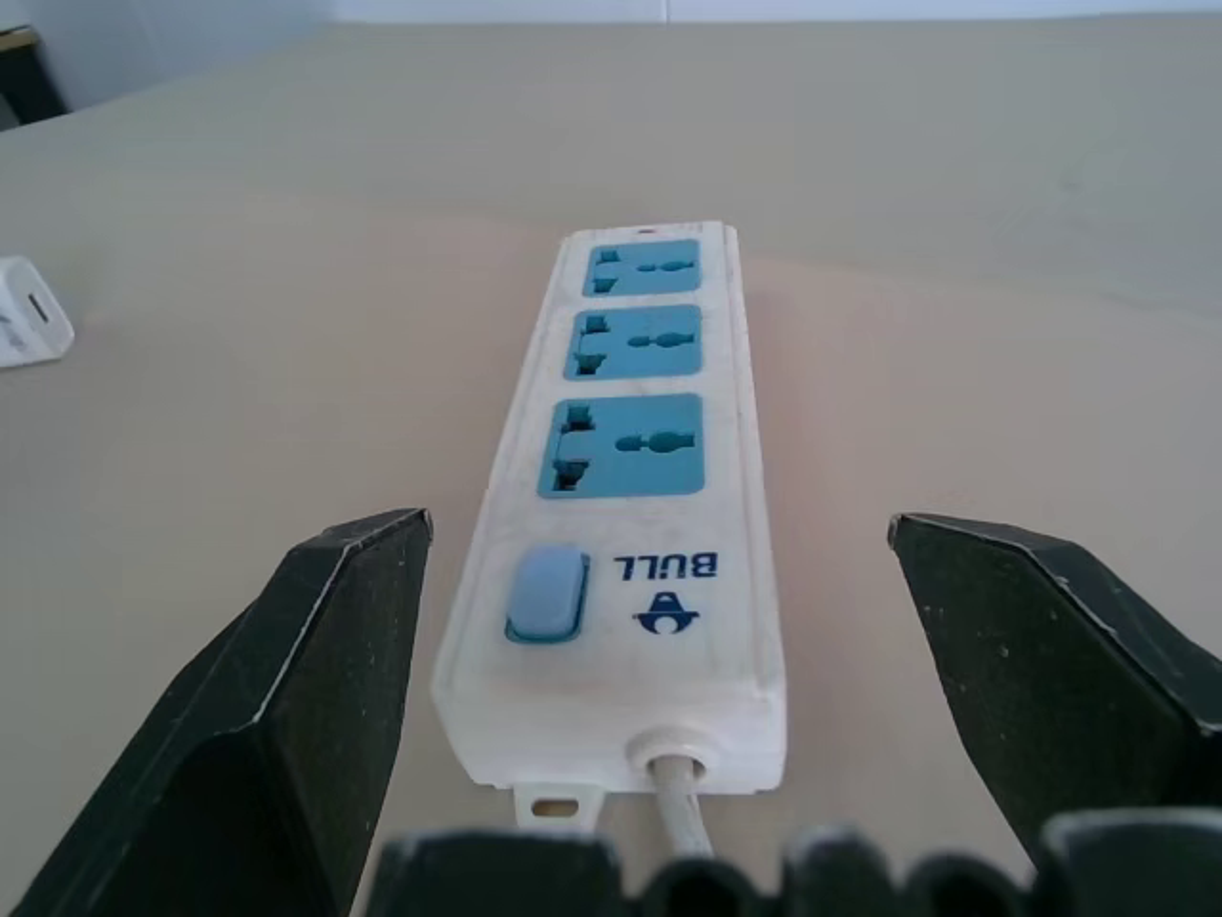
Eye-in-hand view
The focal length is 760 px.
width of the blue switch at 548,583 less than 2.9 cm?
yep
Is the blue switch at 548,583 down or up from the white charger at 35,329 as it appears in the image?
down
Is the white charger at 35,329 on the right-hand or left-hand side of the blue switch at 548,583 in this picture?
left
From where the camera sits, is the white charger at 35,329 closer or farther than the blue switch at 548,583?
farther
